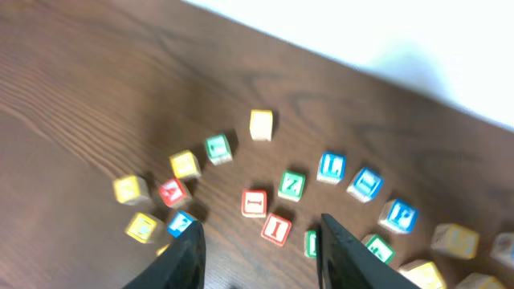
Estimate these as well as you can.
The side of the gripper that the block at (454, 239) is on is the right.
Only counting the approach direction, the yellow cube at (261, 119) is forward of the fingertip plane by 29 cm.
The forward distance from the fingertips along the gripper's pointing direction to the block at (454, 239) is 16 cm.
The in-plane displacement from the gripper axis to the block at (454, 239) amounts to 24 cm right and 16 cm down.
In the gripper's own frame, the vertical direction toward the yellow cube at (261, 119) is down.
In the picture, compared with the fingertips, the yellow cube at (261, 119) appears higher.
